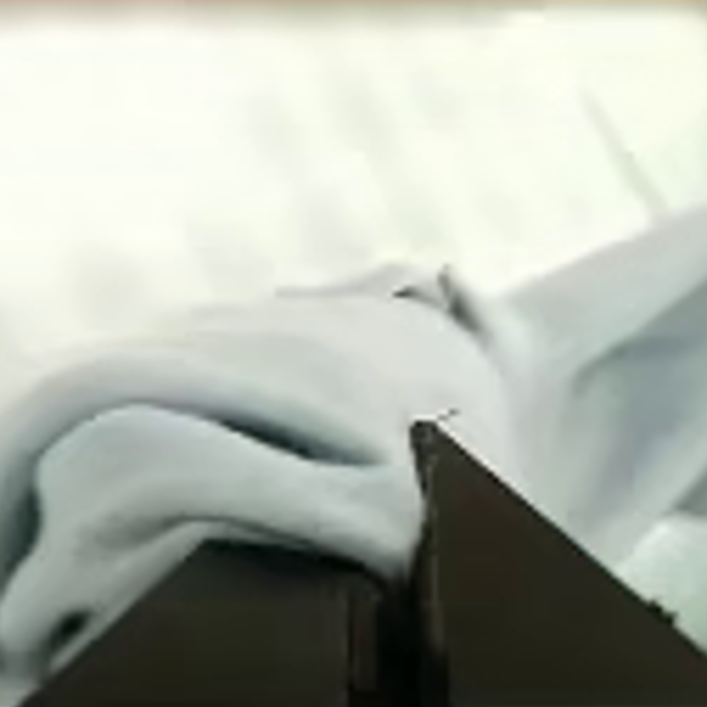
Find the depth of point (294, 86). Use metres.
approx. 0.762 metres
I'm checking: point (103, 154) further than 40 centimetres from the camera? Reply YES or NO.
YES
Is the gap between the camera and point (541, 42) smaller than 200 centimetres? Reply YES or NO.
YES
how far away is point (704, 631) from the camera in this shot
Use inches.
approx. 29.9 inches
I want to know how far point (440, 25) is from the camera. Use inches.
approx. 34.4 inches
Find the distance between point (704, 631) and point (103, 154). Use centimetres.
approx. 41.8 centimetres
